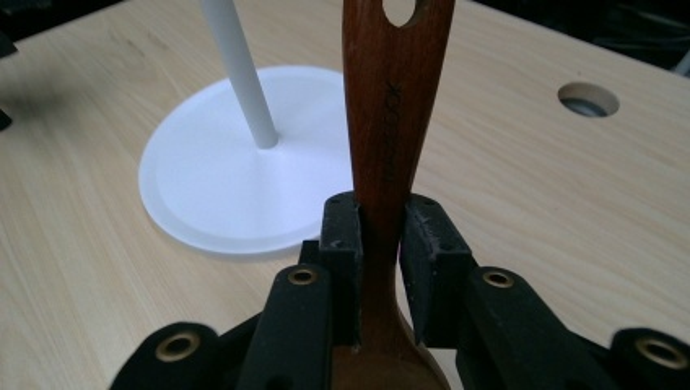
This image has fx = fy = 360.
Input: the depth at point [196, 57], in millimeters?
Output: 401mm
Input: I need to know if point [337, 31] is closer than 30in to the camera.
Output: Yes
